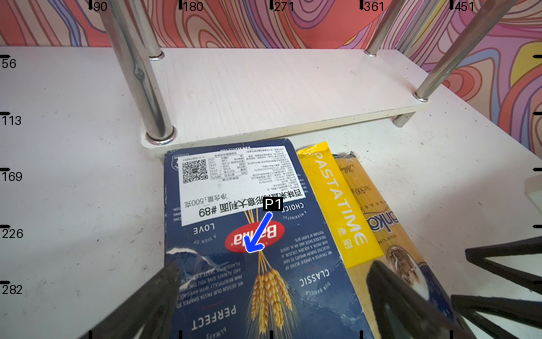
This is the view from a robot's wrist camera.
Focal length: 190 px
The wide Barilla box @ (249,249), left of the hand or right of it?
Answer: Left.
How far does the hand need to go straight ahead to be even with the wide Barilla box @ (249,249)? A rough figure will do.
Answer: 2 inches.
